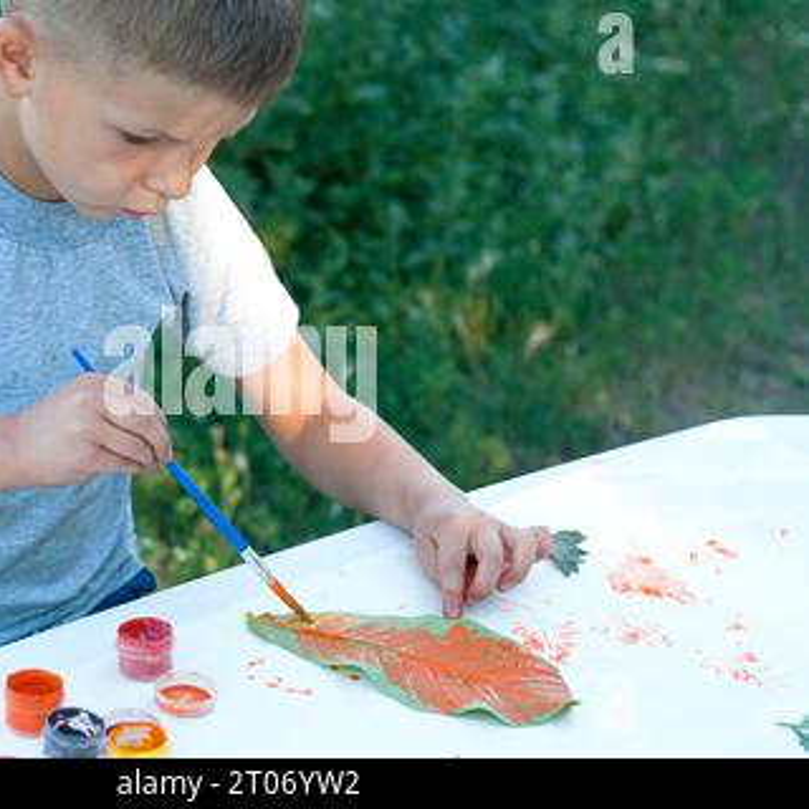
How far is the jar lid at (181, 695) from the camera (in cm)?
116.2
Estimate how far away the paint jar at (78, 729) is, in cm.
109.3
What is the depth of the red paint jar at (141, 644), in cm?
118.8
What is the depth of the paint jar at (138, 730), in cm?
111.6
